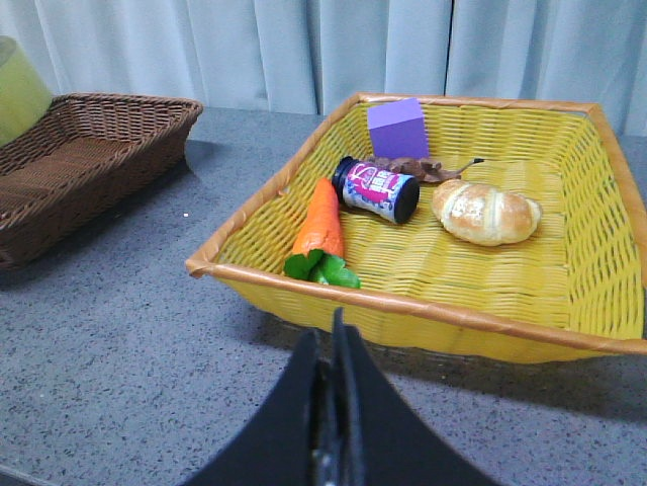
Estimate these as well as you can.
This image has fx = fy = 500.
The purple block at (396, 122) is the goal: which vertical direction on screen gets the croissant there?
=> Up
Does the croissant measure wider than 23 millimeters?
=> Yes
On screen, relative to the carrot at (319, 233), is the purple block at (396, 122) up or down?
=> Up
What horizontal direction, left or right, takes the yellow basket at (558, 296) to the carrot in this picture?
=> Left
When the purple block at (396, 122) is moved to the yellow basket at (558, 296), does it go right or left in the photo?
=> Right
